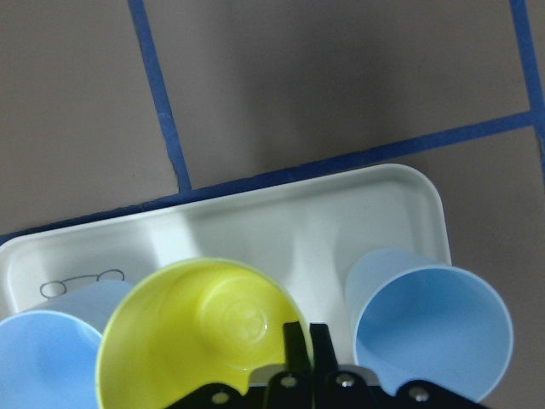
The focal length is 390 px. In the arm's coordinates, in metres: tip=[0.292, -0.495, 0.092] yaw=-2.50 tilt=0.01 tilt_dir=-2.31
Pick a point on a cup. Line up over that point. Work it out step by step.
Cup: at (428, 321)
Where the gripper would land: (293, 276)
Gap right in the image ≈ 0.081 m
Gap up in the image ≈ -0.025 m
Image right, in the arm's axes = (cos(yaw), sin(yaw)) = (cos(-2.50), sin(-2.50)) = (-0.801, -0.598)
Image up, in the arm's axes = (-sin(yaw), cos(yaw)) = (0.598, -0.801)
Move = gap right * image right + gap up * image up = 0.081 * (-0.801, -0.598) + (-0.025) * (0.598, -0.801) = (-0.080, -0.028) m
Target = tip + move = (0.292, -0.495) + (-0.080, -0.028) = (0.212, -0.523) m
Distance to move = sqrt((-0.080)^2 + (-0.028)^2) = 0.085 m
Lined up before the move (within 0.02 m)? 0.085 >= 0.02, so no
